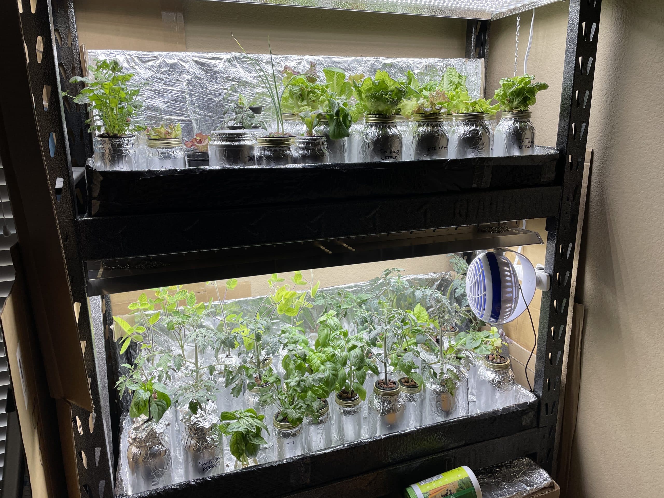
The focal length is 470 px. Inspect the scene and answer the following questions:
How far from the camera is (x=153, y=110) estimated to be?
49.9 inches

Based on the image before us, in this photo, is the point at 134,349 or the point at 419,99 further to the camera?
the point at 134,349

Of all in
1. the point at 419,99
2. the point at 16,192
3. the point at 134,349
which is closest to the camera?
the point at 16,192

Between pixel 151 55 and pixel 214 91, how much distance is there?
179mm

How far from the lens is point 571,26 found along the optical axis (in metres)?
1.09

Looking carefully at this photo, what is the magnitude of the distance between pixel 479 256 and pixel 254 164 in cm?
64

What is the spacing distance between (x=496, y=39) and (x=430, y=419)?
1.21 m

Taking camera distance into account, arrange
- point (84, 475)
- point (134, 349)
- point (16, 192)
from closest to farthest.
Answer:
1. point (16, 192)
2. point (84, 475)
3. point (134, 349)

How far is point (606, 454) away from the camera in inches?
51.2

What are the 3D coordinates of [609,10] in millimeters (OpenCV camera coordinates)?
(682, -586, 1162)

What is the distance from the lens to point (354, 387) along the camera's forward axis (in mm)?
1163

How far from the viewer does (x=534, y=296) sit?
147cm

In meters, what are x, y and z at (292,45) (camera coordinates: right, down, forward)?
(-0.12, -0.60, 1.39)

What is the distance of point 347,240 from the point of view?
1087 mm

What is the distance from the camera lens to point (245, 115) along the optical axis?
116cm

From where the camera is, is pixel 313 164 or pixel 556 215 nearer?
pixel 313 164

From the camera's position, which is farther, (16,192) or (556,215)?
(556,215)

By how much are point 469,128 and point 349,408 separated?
753mm

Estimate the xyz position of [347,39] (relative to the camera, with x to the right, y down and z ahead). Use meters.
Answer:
(0.05, -0.64, 1.45)

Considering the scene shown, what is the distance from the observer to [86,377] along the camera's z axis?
0.59 m

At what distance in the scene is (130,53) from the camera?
122 centimetres

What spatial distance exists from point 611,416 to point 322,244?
0.93 meters

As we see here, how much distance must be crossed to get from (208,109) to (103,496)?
3.18 ft
